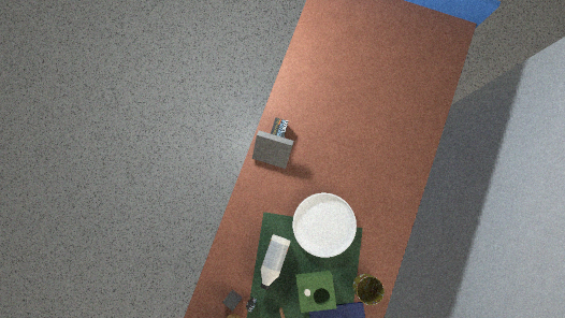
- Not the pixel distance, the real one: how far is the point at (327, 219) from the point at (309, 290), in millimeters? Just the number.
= 231
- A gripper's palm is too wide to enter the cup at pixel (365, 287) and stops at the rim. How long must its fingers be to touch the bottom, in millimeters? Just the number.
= 57
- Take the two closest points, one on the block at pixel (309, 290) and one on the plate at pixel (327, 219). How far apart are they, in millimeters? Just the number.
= 46
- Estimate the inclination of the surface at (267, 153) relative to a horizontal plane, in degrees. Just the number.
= 47
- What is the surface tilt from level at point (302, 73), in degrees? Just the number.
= 0
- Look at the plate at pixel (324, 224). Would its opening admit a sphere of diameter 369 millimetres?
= Nope.
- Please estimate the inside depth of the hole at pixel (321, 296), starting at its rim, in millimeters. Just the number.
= 42
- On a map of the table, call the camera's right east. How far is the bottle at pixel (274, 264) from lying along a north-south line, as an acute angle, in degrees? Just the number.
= 16
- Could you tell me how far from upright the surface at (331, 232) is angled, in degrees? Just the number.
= 90
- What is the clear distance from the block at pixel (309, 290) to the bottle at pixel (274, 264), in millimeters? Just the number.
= 52
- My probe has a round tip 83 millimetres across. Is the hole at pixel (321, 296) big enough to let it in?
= Nope.
